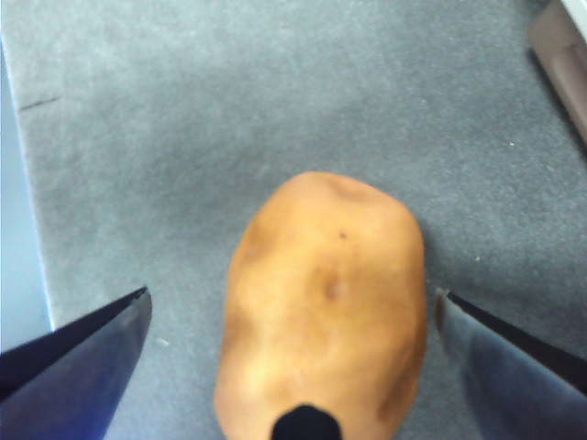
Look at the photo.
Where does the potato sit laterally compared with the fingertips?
right: 0.6 cm
